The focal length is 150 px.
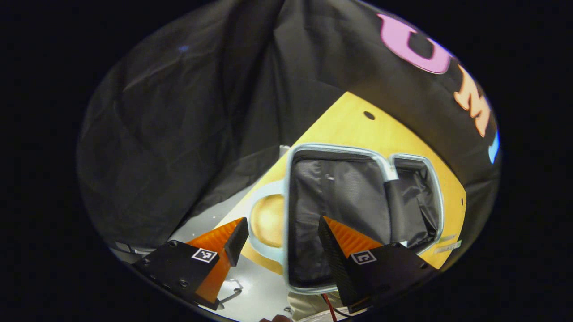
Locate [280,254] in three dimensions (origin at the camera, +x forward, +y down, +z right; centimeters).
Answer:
(17.5, 15.5, -0.9)

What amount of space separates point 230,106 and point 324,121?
0.410 meters

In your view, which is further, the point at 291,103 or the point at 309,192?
the point at 291,103

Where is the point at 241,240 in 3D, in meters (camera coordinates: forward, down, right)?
(0.106, 0.078, -0.040)

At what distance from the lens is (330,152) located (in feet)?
0.922

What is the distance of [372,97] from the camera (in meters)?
0.491

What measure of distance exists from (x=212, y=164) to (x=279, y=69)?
656 mm

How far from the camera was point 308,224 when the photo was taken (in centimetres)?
21.6

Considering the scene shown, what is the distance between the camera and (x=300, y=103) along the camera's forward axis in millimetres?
759

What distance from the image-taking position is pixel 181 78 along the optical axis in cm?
28.7

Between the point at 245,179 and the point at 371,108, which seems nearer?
the point at 371,108

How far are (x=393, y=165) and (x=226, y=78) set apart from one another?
64.4 centimetres

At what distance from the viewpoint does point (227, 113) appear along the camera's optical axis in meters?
0.565

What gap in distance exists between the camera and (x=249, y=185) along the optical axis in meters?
1.101

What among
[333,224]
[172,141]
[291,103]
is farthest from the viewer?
[291,103]

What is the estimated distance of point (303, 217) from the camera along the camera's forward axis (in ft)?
0.727

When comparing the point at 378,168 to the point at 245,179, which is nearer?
the point at 378,168

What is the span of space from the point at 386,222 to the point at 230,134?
28.26 inches

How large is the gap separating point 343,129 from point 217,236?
0.459 metres

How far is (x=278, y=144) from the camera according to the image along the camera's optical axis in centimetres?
104.6

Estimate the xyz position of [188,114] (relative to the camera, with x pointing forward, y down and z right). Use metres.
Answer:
(0.406, -0.207, -0.360)

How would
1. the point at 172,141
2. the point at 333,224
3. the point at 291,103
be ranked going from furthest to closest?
the point at 291,103 > the point at 172,141 > the point at 333,224

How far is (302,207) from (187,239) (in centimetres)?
106.7
